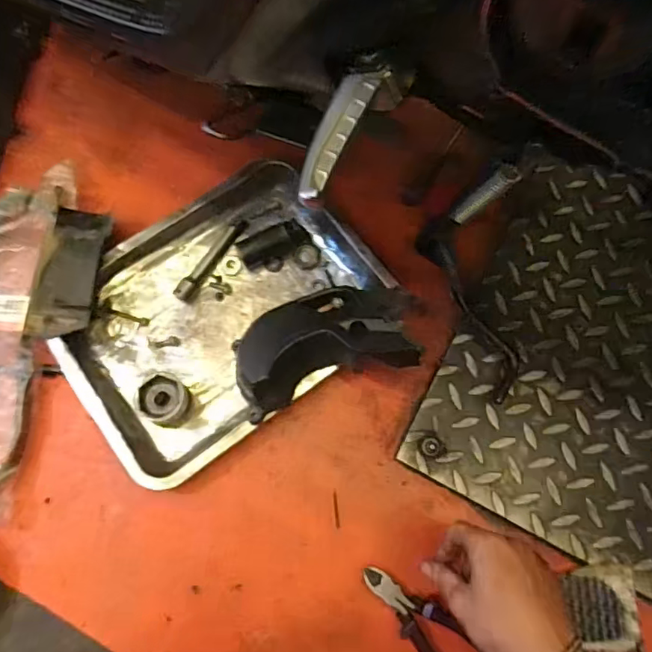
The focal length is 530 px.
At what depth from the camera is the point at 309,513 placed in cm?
57.3

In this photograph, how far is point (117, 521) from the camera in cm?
56.6

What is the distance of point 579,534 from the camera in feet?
1.852

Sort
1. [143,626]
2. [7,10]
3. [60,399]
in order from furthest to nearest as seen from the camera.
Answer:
[7,10] → [60,399] → [143,626]

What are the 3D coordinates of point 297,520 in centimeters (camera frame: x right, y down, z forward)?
(-3.1, 20.8, 57.1)

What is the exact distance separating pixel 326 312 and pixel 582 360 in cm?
30.6

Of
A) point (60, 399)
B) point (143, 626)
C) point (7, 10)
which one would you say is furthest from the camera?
point (7, 10)

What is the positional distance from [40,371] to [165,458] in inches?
6.74

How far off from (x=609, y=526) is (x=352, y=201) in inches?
18.66

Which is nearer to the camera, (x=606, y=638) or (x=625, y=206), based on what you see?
(x=606, y=638)

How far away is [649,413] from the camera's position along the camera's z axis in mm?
599

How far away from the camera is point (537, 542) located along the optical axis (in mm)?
565

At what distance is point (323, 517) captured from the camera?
572 mm

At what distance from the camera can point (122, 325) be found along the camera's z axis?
2.045ft

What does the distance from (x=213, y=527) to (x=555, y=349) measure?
0.432 m

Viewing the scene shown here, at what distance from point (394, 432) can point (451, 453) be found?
0.218ft

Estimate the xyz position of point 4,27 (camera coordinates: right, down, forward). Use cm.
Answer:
(-40.0, -37.2, 66.4)

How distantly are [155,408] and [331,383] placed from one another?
192 millimetres

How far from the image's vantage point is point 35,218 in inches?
24.58

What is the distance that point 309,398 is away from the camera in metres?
0.603

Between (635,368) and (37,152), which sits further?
(37,152)

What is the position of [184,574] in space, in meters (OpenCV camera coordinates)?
(-0.147, 0.258, 0.553)

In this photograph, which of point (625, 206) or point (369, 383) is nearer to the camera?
point (369, 383)
